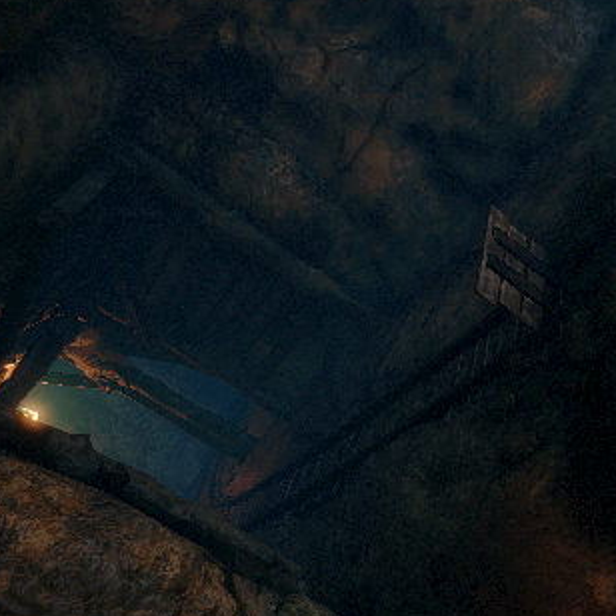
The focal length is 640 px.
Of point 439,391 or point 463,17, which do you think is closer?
point 439,391

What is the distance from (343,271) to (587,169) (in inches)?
151

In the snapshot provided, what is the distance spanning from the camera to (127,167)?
27.9ft

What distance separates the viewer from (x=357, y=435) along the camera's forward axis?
7.31m

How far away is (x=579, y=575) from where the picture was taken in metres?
3.04

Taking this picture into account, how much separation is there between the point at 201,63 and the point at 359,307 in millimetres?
3700

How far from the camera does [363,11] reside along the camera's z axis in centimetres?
927

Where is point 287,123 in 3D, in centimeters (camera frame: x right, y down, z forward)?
(-27, -250, 933)

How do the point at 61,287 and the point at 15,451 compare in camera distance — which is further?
the point at 61,287

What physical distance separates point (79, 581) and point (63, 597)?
15 cm

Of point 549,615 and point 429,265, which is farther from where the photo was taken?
point 429,265

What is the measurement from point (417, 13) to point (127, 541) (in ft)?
24.3

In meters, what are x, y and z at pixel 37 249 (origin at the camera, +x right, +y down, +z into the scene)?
(-2.79, -0.56, 6.85)

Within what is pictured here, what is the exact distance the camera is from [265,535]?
817 centimetres

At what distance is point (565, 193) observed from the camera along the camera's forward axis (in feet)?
20.7

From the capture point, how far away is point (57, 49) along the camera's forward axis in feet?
24.5

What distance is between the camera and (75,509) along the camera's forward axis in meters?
4.49

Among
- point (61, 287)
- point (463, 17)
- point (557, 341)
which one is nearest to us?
point (557, 341)

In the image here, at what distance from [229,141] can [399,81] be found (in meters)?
2.37

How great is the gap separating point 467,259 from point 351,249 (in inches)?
83.2

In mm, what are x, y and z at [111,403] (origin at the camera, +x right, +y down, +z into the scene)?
(-5055, 2540, 16484)

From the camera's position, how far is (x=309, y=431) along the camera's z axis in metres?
9.37

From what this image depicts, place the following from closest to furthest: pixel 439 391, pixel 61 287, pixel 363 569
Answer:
pixel 363 569 → pixel 439 391 → pixel 61 287
